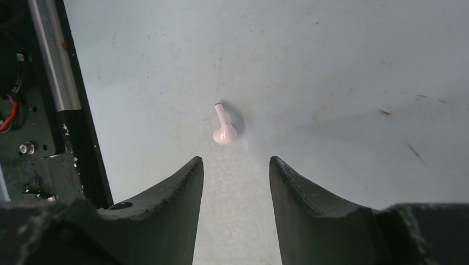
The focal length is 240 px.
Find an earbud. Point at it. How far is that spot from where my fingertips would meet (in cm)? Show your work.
Where the fingertips would meet: at (235, 161), depth ≈ 14.9 cm
Earbud: at (225, 135), depth ≈ 17.6 cm
Ahead = object depth − fingertip depth = 17.6 − 14.9 = 2.7 cm
Right of the fingertips ≈ -0.7 cm
Down from the fingertips ≈ -1.6 cm
Straight-line distance = √(ahead² + right² + down²) = √(2.7² + (-0.7)² + (-1.6)²) = 3.2 cm
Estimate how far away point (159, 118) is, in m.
0.207
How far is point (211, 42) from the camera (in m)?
0.183
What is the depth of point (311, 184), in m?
0.097
